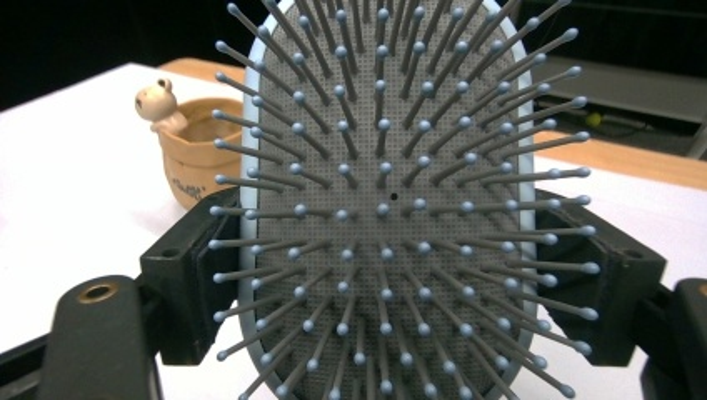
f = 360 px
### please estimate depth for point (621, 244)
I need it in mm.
68

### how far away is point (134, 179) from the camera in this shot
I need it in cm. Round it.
34

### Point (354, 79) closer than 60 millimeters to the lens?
No.

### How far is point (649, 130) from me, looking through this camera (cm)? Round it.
165

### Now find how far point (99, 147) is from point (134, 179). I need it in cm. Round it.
9

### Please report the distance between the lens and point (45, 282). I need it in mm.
249

